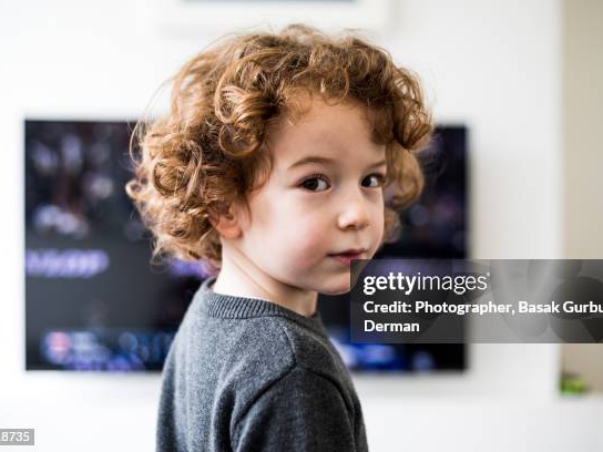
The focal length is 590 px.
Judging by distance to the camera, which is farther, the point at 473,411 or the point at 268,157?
the point at 473,411

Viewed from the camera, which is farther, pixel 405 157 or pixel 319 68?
pixel 405 157

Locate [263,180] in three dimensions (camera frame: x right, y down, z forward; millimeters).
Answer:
(-28, -34, 438)

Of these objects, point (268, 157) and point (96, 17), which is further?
point (96, 17)

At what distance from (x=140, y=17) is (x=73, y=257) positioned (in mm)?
624

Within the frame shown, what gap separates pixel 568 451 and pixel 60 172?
1.43 metres

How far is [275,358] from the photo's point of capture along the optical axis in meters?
0.38

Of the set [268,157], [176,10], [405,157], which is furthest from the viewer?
[176,10]

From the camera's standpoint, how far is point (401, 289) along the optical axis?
54 centimetres

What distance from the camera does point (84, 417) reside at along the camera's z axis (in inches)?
55.3

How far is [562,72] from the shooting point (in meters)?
1.70

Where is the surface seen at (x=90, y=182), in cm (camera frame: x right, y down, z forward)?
(-52, -11, 145)

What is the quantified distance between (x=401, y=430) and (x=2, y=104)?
4.19 ft

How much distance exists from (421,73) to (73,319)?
1066mm

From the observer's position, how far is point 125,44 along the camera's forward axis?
1480mm

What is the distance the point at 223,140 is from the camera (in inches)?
18.6

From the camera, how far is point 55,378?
1485 mm

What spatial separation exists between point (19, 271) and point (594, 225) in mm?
1557

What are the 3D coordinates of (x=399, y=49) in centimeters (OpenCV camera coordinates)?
(25, -45, 150)

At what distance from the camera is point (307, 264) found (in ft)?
1.41

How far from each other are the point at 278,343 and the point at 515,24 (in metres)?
1.38

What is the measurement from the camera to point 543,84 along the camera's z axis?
1.52m

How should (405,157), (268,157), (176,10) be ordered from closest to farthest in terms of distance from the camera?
1. (268,157)
2. (405,157)
3. (176,10)
